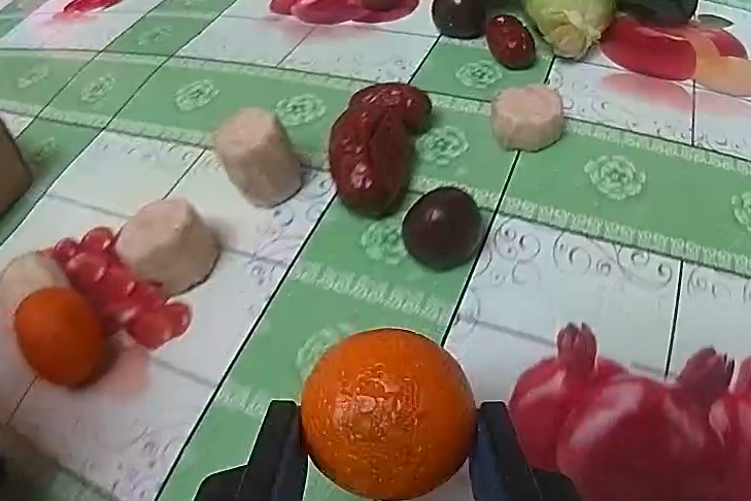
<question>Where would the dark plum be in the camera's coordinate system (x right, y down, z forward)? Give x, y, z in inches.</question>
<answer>(0.8, -0.3, 7.6)</answer>
